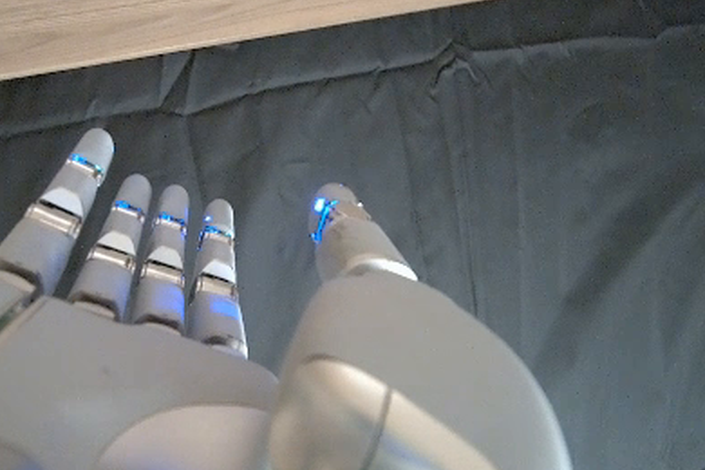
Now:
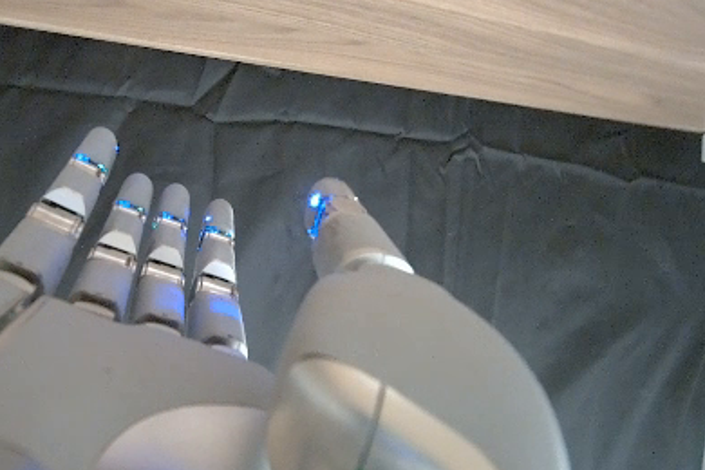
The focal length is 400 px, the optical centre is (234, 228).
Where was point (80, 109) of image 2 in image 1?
[56, 141]
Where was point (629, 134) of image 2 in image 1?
out of view
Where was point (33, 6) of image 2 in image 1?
out of view
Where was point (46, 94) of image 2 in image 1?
[22, 138]
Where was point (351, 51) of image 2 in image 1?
[298, 4]
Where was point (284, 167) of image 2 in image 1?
[264, 138]
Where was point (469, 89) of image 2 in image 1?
out of view
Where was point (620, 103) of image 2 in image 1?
out of view
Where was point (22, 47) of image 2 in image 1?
out of view
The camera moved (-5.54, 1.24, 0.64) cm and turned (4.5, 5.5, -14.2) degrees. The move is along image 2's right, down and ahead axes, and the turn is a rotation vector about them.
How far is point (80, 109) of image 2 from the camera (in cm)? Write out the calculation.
In image 1: (56, 141)
Lens distortion: small, but non-square pixels can throw off triangulation
Estimated depth ≈ 45.2 cm
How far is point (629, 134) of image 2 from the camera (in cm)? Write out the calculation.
In image 1: out of view, so can't triangulate
Estimated depth ≈ 74.0 cm
